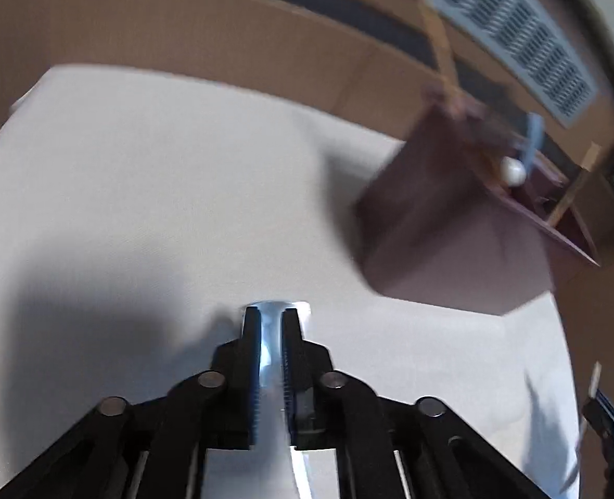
Which is farther away in this picture, the surface at (469, 303) or the surface at (484, 248)? The more distant is the surface at (469, 303).
Which is farther away in this picture, the surface at (417, 461) or the surface at (88, 354)? The more distant is the surface at (88, 354).
Which is farther away in this picture, the surface at (391, 59) or the surface at (56, 88)? The more distant is the surface at (391, 59).
how far is the surface at (469, 303) from the surface at (391, 59) in real life Around 213 mm, point to point.
How far is the surface at (100, 146) located from the surface at (56, 88)? Close to 85 mm.
How far is the surface at (100, 146) from me, looking through this camera? Approximately 164 mm.
